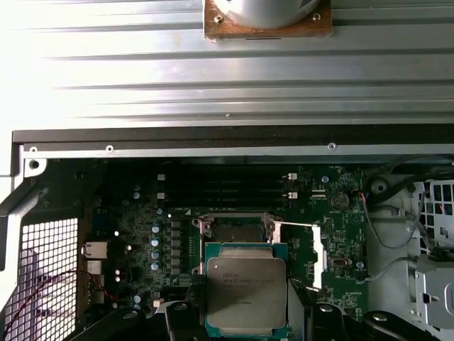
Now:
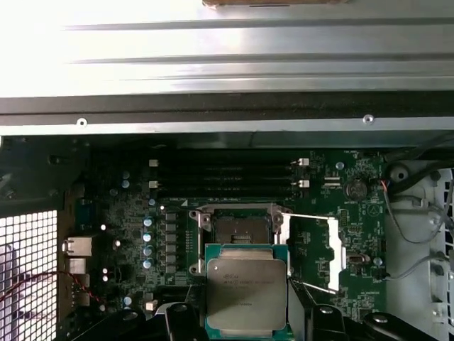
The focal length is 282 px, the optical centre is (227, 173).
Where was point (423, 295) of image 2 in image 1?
[402, 296]
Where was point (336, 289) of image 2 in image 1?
[321, 289]
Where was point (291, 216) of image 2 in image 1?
[282, 224]
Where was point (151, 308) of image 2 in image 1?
[158, 305]
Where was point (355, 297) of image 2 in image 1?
[340, 297]
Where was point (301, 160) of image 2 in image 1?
[290, 174]
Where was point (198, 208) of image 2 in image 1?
[200, 217]
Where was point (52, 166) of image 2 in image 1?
[77, 181]
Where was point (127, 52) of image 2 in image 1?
[138, 79]
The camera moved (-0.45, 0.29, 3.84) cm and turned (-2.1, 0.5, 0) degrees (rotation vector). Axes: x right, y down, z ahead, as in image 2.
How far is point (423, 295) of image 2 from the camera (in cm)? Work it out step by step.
Same point in image 1: (402, 296)
Lens distortion: small
Corrected for the turn = (402, 296) rotated by (2.1, -0.5, 0) degrees = (396, 283)
Disparity in x = 396 − 423 = -27 px
Pixels from centre = 396 − 227 = 169 px
Depth = (focal length × move right − pixels from centre × move ahead) ÷ disparity = (282 × (-0.45) − 169 × 3.84) ÷ (-27) = (-126.9 − 648.96) ÷ (-27) = -775.86 ÷ (-27) = 28.7 cm
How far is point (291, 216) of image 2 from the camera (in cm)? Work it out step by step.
Same point in image 1: (282, 224)
Lens distortion: small
Corrected for the turn = (282, 224) rotated by (2.1, -0.5, 0) degrees = (279, 213)
Disparity in x = 279 − 291 = -12 px
Pixels from centre = 279 − 227 = 52 px
Depth = (focal length × move right − pixels from centre × move ahead) ÷ disparity = (282 × (-0.45) − 52 × 3.84) ÷ (-12) = (-126.9 − 199.68) ÷ (-12) = -326.58 ÷ (-12) = 27.2 cm
